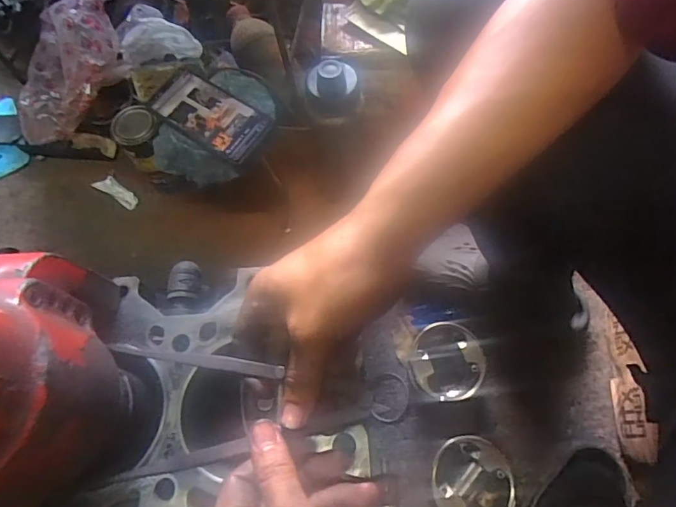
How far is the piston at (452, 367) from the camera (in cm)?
59.5
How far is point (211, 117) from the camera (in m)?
0.59
